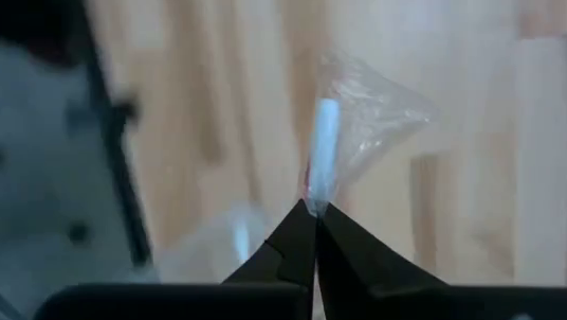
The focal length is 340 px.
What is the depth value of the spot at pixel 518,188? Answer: 28.1 centimeters
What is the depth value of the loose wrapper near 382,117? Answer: 27.2 centimeters
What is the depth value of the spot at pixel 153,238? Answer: 30.8 centimeters
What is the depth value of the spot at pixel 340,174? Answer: 28.5 centimeters
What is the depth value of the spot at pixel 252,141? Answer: 28.2 centimeters
